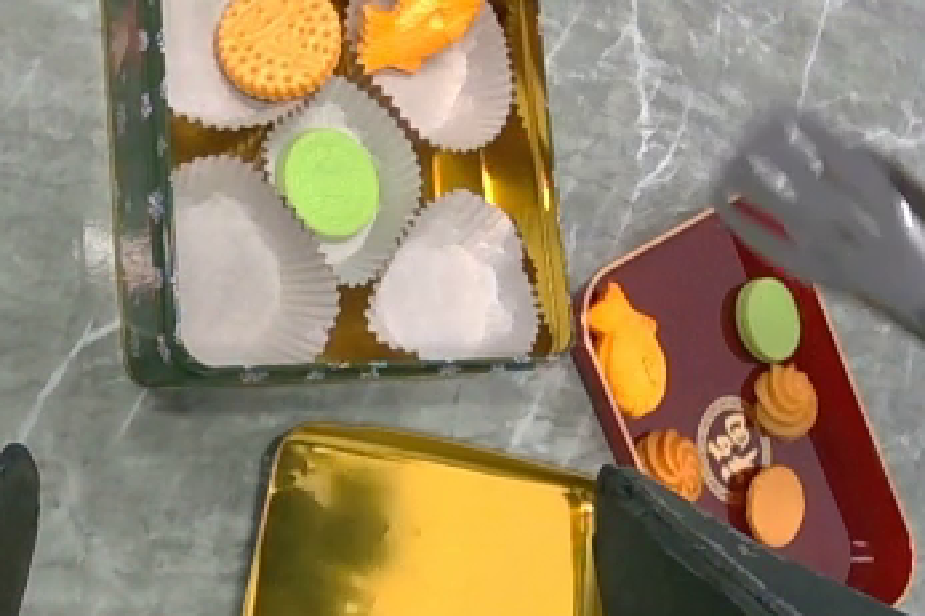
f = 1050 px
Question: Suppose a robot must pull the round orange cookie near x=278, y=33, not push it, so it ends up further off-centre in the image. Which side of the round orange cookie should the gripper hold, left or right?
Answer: left

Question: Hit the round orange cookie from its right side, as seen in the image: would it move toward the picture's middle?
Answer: no

